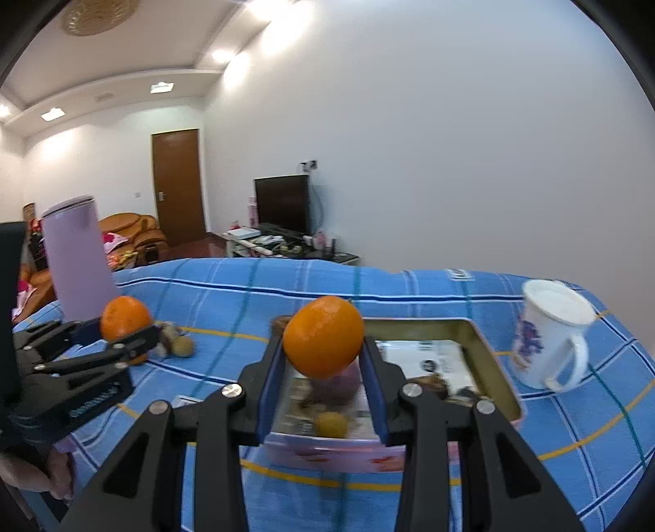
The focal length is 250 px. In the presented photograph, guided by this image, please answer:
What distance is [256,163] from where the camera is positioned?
2.392 meters

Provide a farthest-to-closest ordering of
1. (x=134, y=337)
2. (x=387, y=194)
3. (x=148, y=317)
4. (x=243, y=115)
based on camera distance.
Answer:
(x=243, y=115) > (x=387, y=194) > (x=148, y=317) > (x=134, y=337)

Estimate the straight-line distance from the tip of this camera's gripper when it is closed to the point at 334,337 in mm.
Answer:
29

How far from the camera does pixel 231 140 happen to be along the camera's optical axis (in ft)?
9.004

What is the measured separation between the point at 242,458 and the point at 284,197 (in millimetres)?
1927

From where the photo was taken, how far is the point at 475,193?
94.1cm

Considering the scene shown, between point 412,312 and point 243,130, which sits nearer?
point 412,312

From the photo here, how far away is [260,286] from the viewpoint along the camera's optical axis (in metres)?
0.360

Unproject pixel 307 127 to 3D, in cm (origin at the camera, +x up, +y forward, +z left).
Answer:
(117.1, 166.0, 9.5)

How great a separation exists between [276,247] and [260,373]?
178.5 centimetres

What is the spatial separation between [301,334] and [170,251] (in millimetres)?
4409

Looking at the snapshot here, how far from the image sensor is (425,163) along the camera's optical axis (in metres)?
1.089

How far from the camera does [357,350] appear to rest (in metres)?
0.108

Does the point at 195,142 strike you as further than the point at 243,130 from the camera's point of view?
Yes

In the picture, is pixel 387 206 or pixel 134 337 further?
pixel 387 206

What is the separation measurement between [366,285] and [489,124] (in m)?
1.066

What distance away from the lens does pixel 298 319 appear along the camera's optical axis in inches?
4.29

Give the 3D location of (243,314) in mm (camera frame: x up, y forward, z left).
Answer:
(-48, 336, 106)

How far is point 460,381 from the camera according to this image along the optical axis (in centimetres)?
21.6

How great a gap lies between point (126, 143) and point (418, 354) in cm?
479.1

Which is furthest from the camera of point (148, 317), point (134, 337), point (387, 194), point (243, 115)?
point (243, 115)

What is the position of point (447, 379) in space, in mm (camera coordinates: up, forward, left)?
(-103, 223, -133)

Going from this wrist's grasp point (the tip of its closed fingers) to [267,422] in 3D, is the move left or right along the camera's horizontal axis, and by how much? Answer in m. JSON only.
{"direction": "left", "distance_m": 0.018}

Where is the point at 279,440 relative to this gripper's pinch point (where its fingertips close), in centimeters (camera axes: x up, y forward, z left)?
(-6.5, 0.6, 2.7)

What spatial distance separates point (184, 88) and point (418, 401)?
4749mm

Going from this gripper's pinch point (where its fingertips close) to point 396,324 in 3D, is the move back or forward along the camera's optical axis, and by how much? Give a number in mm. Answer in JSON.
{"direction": "forward", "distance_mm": 134}

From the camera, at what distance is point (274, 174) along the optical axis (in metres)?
2.173
